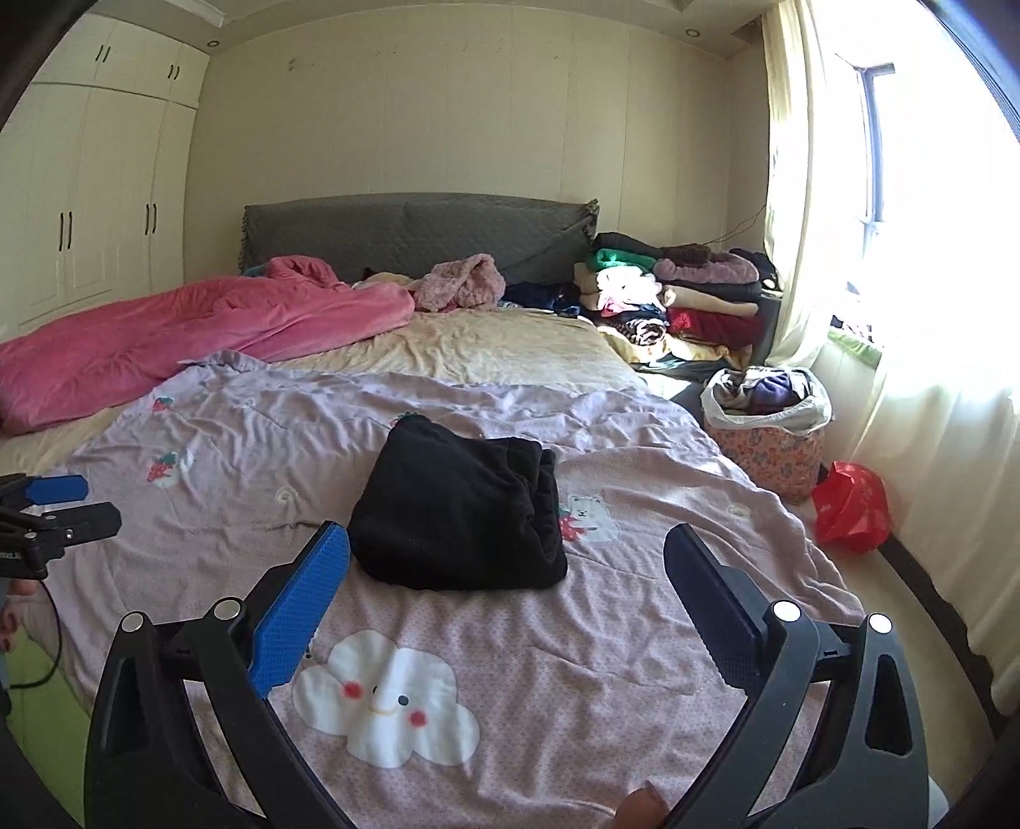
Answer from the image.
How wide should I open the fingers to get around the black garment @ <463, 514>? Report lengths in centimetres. Approx. 18.6 centimetres.
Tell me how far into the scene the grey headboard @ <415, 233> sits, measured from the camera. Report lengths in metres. Approx. 1.961 metres.
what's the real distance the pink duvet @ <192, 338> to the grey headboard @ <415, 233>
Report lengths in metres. Approx. 1.485 metres.
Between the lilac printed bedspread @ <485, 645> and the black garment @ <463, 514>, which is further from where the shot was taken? The black garment.
